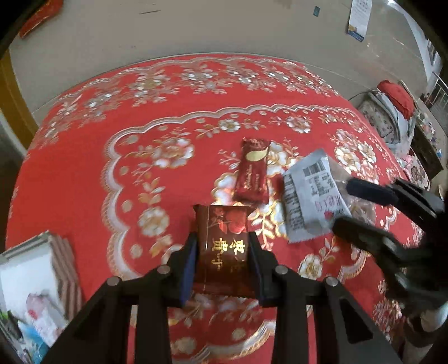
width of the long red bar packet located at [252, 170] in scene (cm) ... 3
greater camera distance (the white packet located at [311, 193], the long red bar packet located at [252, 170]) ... long red bar packet
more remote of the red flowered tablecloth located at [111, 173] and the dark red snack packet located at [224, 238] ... red flowered tablecloth
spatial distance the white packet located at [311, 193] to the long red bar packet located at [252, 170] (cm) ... 6
